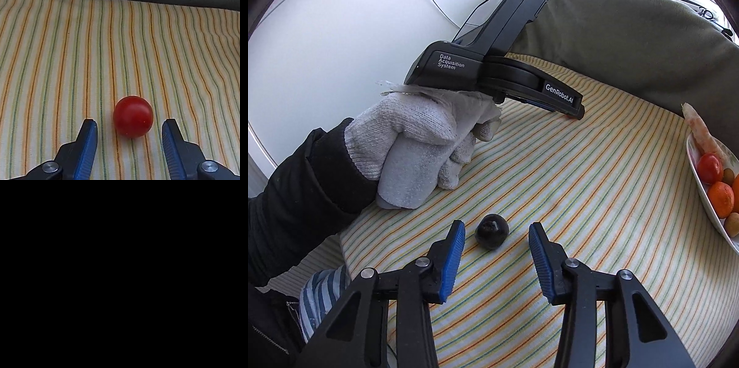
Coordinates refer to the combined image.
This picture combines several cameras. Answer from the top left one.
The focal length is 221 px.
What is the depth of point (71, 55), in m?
0.162
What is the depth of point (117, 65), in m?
0.165
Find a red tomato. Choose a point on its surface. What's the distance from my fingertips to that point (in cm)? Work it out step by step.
Where the fingertips would meet: pixel (129, 126), depth ≈ 13.1 cm
Red tomato: pixel (133, 116), depth ≈ 12.1 cm
Forward = object depth - fingertip depth = 12.1 - 13.1 = -1.0 cm
Right of the fingertips ≈ 0.2 cm
Down from the fingertips ≈ -0.8 cm
Distance = √(forward² + right² + down²) = √((-1.0)² + 0.2² + (-0.8)²) = 1.3 cm
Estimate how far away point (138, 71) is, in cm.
16.7
